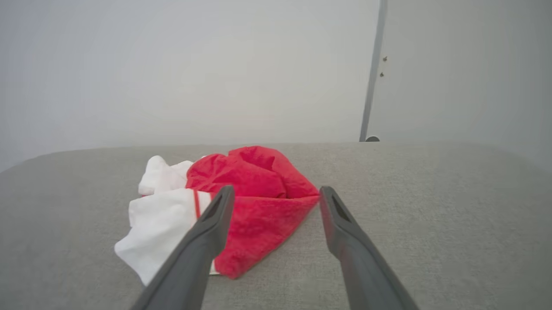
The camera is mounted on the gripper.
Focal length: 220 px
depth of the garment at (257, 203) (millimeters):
192
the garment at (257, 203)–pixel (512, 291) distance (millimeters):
225
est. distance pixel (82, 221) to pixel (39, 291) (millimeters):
90
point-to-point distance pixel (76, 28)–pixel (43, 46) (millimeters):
128
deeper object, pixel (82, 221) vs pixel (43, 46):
pixel (43, 46)
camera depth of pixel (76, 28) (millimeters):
534
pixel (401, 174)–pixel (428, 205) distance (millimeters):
66
